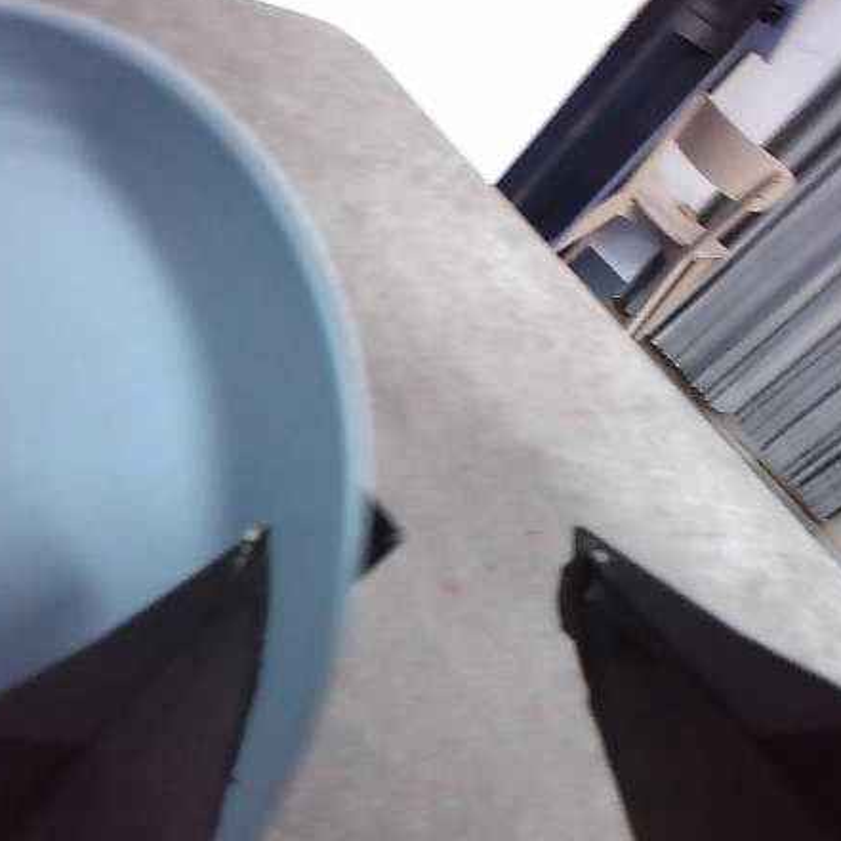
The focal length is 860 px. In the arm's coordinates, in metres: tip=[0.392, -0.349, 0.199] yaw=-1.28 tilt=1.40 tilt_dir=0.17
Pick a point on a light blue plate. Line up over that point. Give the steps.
Light blue plate: at (77, 355)
Spot straight below the gripper: (243, 750)
Gap right in the picture: about -0.061 m
Gap up in the picture: about 0.089 m
Picture right, in the arm's axes = (cos(yaw), sin(yaw)) = (cos(-1.28), sin(-1.28)) = (0.287, -0.958)
Picture up, in the arm's axes = (-sin(yaw), cos(yaw)) = (0.958, 0.287)
Move = gap right * picture right + gap up * picture up = -0.061 * (0.287, -0.958) + 0.089 * (0.958, 0.287) = (0.068, 0.084) m
Target = tip + move = (0.392, -0.349) + (0.068, 0.084) = (0.460, -0.265) m
Distance to move = sqrt(0.068^2 + 0.084^2) = 0.108 m
Lined up already (within 0.02 m)? 0.108 >= 0.02, so no
